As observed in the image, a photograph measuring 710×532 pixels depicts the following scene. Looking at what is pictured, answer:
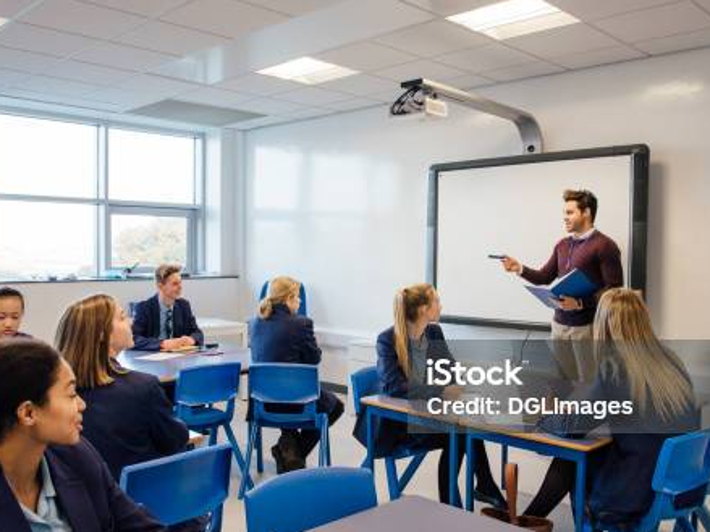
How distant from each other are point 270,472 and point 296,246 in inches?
144

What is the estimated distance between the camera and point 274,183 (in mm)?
8038

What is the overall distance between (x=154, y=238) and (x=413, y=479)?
5.00 m

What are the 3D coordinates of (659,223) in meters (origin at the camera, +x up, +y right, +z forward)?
(0.31, 2.24, 5.17)

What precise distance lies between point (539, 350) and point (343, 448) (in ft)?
5.96

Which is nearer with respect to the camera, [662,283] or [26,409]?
[26,409]

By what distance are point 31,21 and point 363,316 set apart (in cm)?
418

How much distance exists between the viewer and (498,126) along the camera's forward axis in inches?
236

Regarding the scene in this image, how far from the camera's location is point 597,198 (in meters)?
5.25

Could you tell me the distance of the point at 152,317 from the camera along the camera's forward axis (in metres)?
5.21

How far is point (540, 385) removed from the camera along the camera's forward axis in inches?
137

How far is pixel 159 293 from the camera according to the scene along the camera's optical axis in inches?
207

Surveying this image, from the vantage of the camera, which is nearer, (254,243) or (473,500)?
(473,500)

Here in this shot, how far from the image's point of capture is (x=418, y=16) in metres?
4.30

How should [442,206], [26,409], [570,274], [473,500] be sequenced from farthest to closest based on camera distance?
[442,206], [570,274], [473,500], [26,409]

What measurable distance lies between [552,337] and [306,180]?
352 cm

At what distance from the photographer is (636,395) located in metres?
2.78

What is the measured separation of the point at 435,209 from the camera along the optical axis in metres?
6.32

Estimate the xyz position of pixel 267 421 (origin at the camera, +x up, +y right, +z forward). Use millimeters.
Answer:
(-962, -543, 4181)

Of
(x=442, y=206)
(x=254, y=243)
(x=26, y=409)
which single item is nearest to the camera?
(x=26, y=409)

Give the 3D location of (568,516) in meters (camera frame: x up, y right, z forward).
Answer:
(-1.40, 1.19, 3.85)

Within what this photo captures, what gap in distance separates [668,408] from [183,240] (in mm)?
6673

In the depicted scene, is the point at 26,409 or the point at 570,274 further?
the point at 570,274
